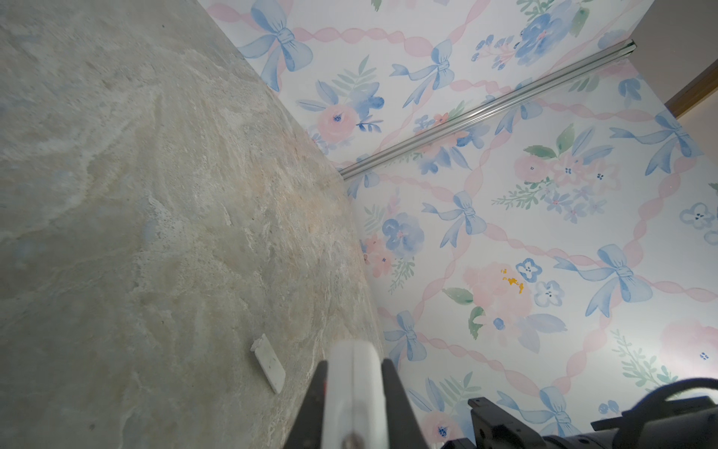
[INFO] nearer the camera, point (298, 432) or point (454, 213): point (298, 432)
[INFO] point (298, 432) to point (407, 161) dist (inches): 36
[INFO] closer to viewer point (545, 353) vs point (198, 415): point (198, 415)
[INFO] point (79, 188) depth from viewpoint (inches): 6
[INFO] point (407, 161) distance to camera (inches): 36
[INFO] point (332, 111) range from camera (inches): 27
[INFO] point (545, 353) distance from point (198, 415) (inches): 32
